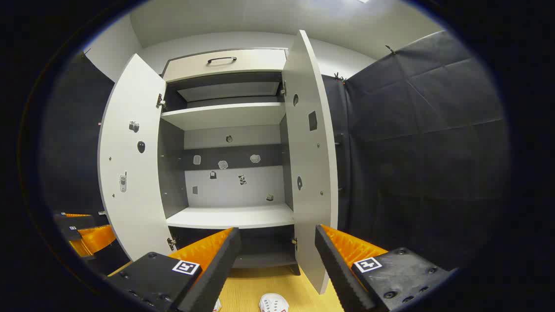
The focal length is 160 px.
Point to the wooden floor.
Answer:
(249,292)

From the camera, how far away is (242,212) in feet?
1.952

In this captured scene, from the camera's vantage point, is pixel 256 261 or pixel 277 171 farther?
pixel 277 171

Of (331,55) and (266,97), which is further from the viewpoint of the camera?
(331,55)

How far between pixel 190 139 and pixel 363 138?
1092mm

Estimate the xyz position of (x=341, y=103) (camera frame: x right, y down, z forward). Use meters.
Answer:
(0.528, -0.486, 1.150)

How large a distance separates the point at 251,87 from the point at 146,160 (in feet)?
1.905

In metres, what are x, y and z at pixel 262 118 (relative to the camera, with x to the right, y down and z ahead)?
(-0.064, -0.192, 0.682)

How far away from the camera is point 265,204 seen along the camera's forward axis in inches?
28.55

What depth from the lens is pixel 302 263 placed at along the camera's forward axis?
38.7 cm

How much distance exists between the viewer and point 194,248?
3.58 inches

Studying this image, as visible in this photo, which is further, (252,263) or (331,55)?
(331,55)

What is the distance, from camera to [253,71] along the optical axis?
21.37 inches

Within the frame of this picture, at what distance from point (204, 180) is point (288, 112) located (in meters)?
0.539

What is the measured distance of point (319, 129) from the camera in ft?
0.905

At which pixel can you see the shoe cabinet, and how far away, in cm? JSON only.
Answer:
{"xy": [227, 173], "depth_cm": 73.2}

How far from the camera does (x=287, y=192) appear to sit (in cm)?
69.3

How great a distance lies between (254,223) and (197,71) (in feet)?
2.288

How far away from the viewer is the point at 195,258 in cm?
7.7
